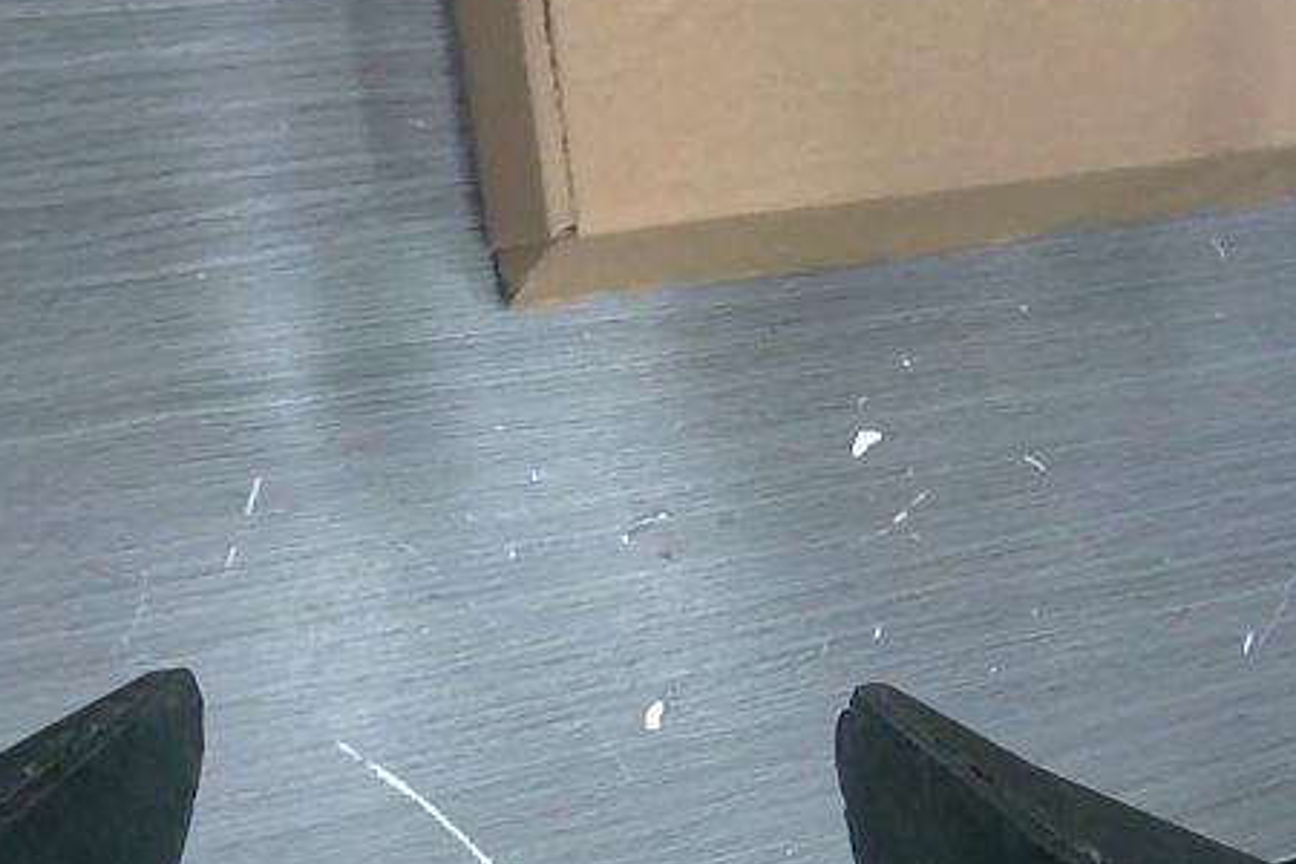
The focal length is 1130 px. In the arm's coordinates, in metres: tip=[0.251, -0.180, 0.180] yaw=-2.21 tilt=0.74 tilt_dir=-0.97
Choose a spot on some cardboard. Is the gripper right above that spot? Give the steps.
Cardboard: pixel (750, 67)
Spot straight below the gripper: (337, 509)
Offset right in the picture ~ 0.084 m
Offset up in the picture ~ 0.106 m
Picture right, in the arm's axes = (cos(yaw), sin(yaw)) = (cos(-2.21), sin(-2.21)) = (-0.597, -0.803)
Picture up, in the arm's axes = (-sin(yaw), cos(yaw)) = (0.803, -0.597)
Move = offset right * picture right + offset up * picture up = 0.084 * (-0.597, -0.803) + 0.106 * (0.803, -0.597) = (0.035, -0.131) m
Goal = tip + move = (0.251, -0.180) + (0.035, -0.131) = (0.286, -0.311) m
Length of the move = sqrt(0.035**2 + (-0.131)**2) = 0.136 m
Lined up (within 0.02 m)? 0.136 >= 0.02, so no
